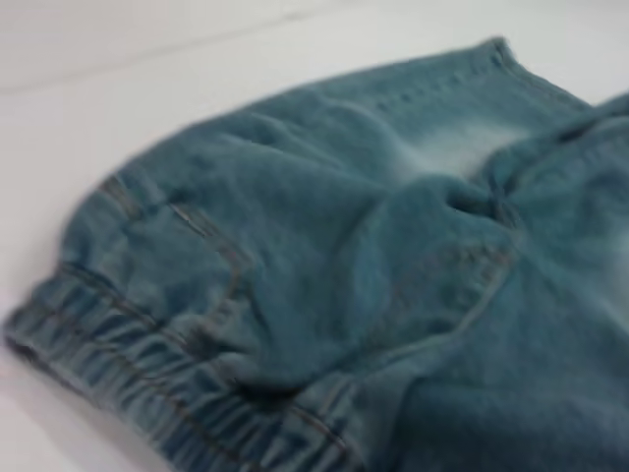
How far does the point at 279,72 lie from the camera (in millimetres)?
482

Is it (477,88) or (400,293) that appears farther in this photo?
(477,88)

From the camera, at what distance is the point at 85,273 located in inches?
11.15

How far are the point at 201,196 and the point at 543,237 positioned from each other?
0.20 m

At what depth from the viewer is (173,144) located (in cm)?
35.6

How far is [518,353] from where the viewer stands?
29.1 centimetres

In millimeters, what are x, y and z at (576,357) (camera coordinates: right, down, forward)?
(131, 58, 296)

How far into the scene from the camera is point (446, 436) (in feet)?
0.83

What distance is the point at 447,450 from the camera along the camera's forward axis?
0.25 m

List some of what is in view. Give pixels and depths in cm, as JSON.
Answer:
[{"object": "waist", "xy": [148, 384], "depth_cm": 25.1}]

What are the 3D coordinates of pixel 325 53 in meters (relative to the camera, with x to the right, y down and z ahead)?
(0.016, -0.161, 0.521)

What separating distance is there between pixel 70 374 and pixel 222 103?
0.24 meters

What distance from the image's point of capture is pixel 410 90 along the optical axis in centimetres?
48.5

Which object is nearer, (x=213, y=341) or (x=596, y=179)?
(x=213, y=341)

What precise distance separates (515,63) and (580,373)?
0.35 meters

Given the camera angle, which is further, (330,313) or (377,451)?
(330,313)

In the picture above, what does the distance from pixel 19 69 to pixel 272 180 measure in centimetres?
20.8

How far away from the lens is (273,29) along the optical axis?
1.762 feet
